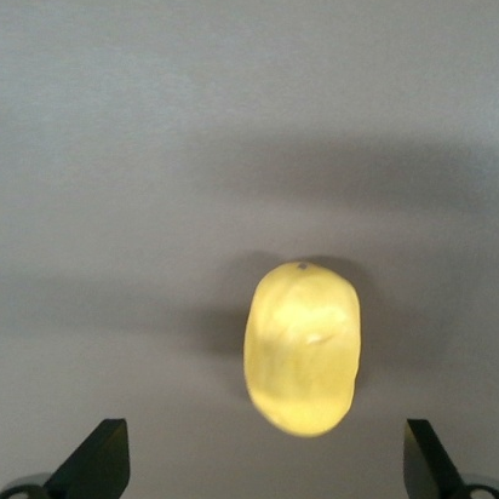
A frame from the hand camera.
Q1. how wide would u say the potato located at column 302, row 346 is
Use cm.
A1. 5.5

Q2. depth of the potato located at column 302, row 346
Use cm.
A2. 20.8

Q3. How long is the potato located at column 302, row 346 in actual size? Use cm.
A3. 8.4

